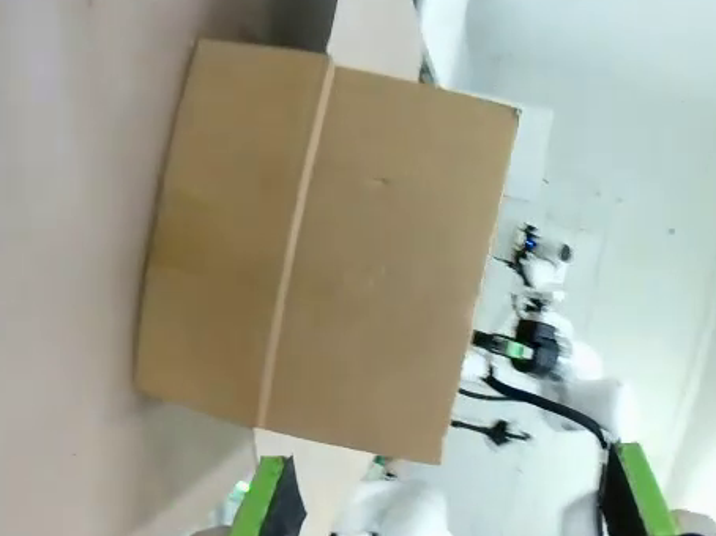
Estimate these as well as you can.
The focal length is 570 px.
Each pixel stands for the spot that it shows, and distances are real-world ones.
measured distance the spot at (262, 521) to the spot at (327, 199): 262 millimetres
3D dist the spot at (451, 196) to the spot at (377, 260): 62 millimetres
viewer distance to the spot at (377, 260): 361 millimetres
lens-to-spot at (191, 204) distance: 375 millimetres
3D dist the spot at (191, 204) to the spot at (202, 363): 109 millimetres
